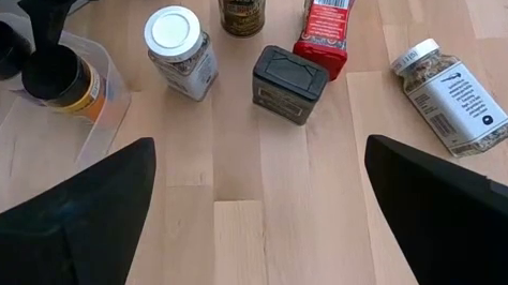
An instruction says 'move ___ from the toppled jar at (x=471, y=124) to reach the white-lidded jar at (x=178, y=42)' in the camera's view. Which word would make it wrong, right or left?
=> right
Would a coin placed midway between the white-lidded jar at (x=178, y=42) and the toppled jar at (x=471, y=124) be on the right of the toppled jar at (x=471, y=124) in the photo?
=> no
